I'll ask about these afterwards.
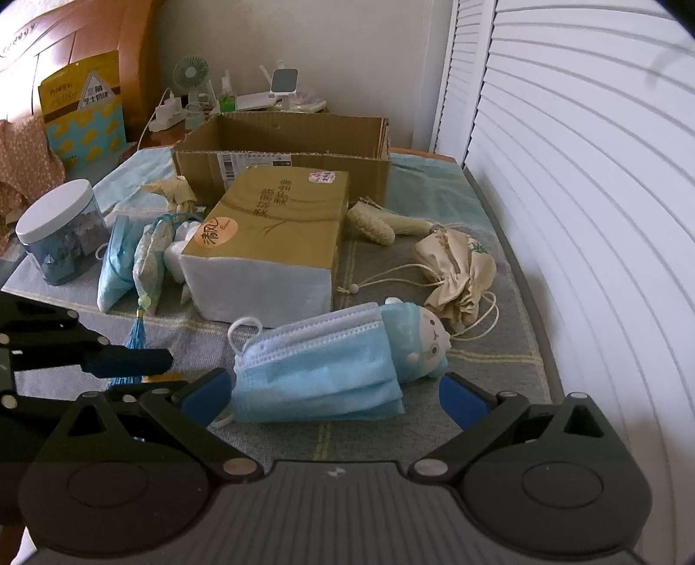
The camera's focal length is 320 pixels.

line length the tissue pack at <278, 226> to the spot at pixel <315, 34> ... 0.908 metres.
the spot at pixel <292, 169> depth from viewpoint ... 0.262 metres.
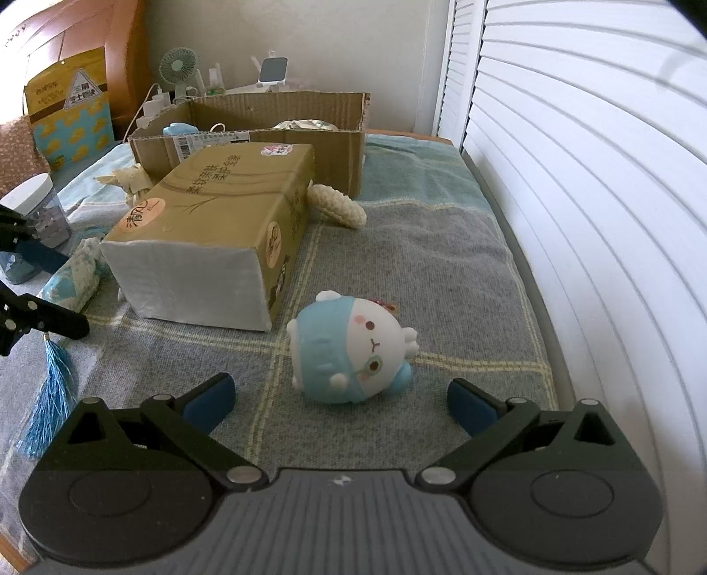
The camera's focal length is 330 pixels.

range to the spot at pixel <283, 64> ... 0.619 metres.
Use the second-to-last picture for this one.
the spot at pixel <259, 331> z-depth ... 0.217 metres.
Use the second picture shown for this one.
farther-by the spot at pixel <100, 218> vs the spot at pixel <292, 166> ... 0.079 metres.
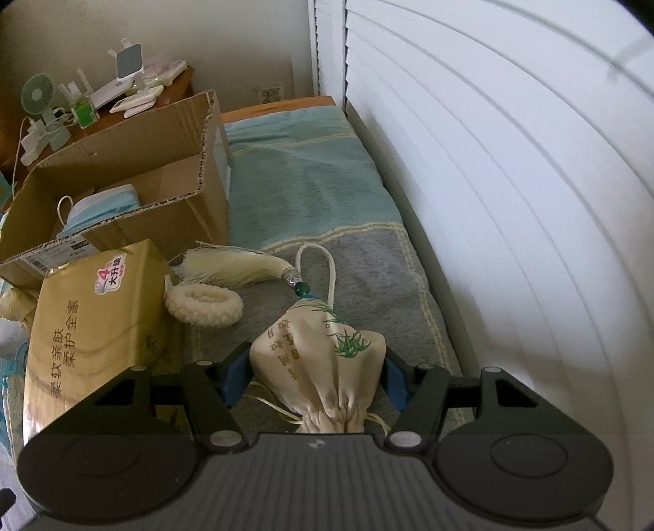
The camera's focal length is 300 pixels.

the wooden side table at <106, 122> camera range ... 0.503 metres.
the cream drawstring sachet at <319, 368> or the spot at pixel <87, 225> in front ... The cream drawstring sachet at <319, 368>.
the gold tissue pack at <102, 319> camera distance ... 0.128 metres.
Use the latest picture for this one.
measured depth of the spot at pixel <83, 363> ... 0.115 metres.
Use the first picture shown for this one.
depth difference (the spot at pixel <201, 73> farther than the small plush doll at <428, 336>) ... 0.473 metres.
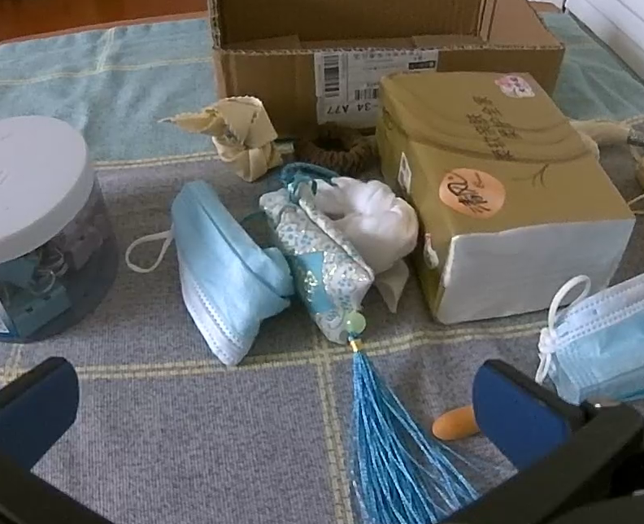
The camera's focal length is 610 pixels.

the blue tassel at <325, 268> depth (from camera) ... 0.262 metres.
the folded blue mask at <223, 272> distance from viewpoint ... 0.269 metres.
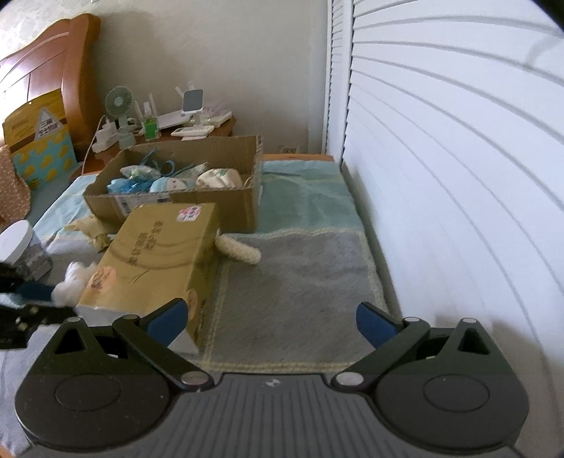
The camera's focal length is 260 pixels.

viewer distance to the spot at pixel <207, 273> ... 0.230 metres.
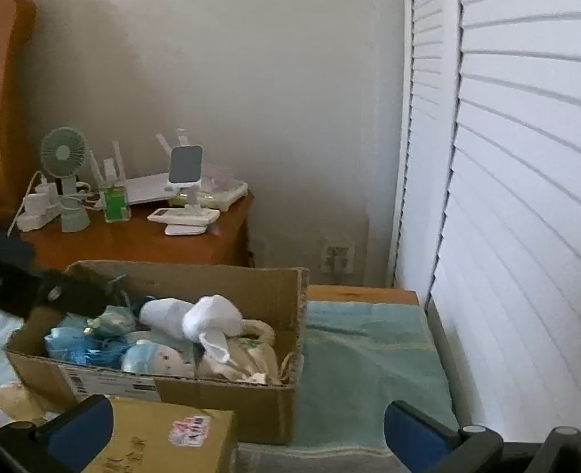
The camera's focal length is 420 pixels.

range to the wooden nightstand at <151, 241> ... 0.738 metres.
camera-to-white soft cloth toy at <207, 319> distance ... 0.313 metres.
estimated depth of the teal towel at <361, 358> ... 0.362 metres.
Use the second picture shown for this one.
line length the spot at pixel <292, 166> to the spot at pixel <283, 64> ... 0.650 metres.
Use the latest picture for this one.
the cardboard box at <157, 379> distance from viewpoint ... 0.254 metres.
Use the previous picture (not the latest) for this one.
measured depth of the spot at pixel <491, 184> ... 0.108 metres.
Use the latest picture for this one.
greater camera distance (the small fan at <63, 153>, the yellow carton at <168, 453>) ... The small fan.
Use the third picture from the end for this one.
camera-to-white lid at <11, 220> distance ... 0.236 metres.
